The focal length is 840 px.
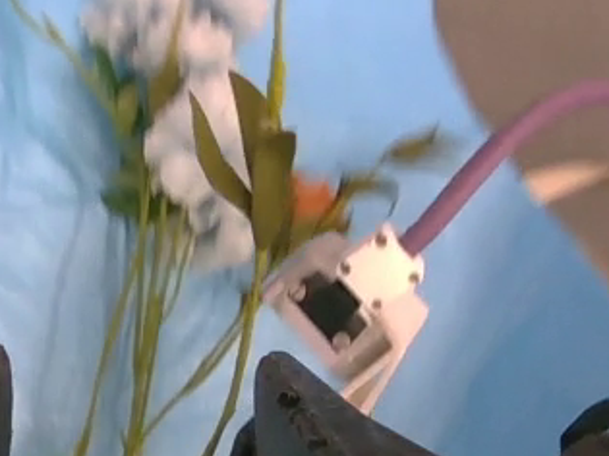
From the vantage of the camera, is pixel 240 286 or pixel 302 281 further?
pixel 240 286

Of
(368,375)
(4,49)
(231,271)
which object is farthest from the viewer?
(231,271)

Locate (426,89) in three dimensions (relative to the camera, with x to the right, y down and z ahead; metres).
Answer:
(0.082, -0.097, 0.620)

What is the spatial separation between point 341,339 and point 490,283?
31.8 centimetres

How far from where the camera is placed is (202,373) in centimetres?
46.9

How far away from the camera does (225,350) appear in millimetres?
481

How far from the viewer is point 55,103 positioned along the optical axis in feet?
1.489

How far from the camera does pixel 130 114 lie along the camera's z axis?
463mm

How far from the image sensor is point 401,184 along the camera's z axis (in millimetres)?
572

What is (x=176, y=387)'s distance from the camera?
458 millimetres

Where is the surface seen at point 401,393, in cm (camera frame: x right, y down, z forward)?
(5.6, 9.9, 51.5)

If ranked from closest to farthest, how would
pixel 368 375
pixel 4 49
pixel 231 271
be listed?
pixel 368 375 < pixel 4 49 < pixel 231 271

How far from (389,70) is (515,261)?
159 mm

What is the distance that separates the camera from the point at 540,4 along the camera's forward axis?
0.721 metres

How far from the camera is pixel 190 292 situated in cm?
47.7

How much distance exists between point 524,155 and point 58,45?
1.193 feet

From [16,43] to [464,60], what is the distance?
0.346 meters

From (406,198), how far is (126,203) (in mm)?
197

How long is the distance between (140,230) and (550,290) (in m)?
0.240

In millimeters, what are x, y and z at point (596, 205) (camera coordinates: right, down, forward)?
(219, -16, 697)

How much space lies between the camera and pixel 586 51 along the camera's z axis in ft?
2.427

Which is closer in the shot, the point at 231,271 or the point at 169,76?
the point at 169,76
